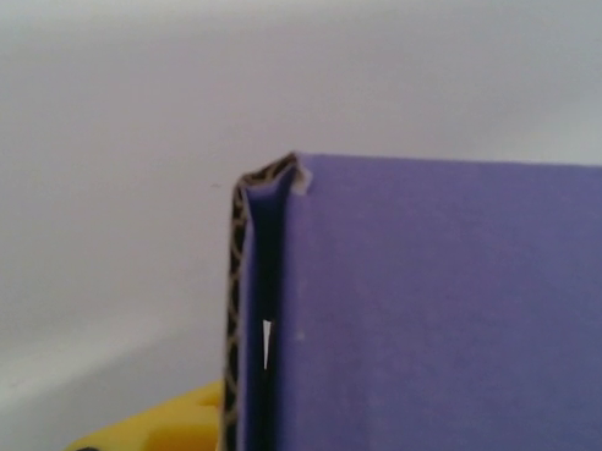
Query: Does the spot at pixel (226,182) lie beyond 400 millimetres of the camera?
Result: nope
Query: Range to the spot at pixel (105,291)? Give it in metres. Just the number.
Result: 0.187
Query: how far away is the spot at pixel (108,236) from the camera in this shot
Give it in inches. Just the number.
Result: 7.6
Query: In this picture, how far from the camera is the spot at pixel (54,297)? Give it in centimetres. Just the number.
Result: 17.8
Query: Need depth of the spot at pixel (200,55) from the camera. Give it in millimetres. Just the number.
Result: 239
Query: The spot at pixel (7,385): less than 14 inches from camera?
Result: yep
